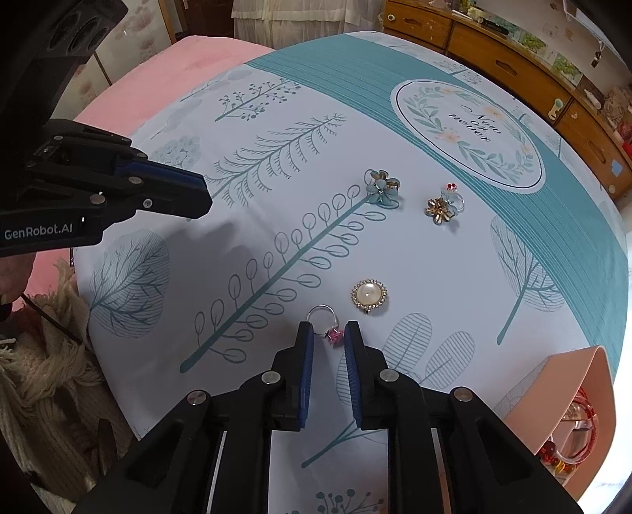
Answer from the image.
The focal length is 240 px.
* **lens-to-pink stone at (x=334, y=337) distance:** 129 millimeters
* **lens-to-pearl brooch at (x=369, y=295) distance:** 137 millimeters
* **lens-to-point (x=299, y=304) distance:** 138 millimeters
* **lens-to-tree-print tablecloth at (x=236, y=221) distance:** 158 millimeters
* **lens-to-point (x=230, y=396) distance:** 71 millimeters
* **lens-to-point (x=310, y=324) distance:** 118 millimeters
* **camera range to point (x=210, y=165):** 178 millimeters
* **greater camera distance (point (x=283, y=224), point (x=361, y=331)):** Point (x=283, y=224)
